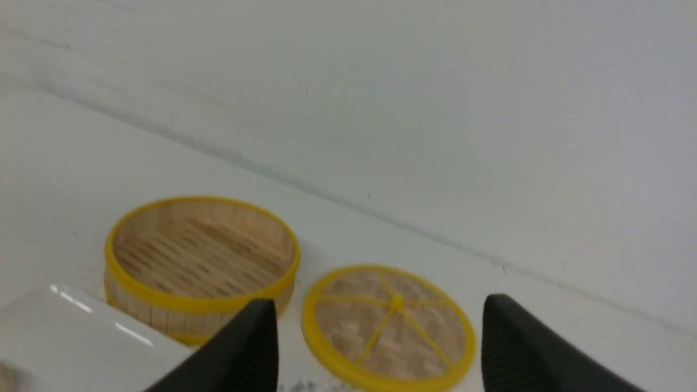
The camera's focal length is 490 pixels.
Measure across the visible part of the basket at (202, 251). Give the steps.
True size ≈ 20.6 cm
Edge pixels: (105, 270), (296, 270)
Size in the image = 296 - 105 = 191 px
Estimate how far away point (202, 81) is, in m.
0.893
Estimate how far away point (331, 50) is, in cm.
78.3
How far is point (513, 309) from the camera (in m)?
0.106
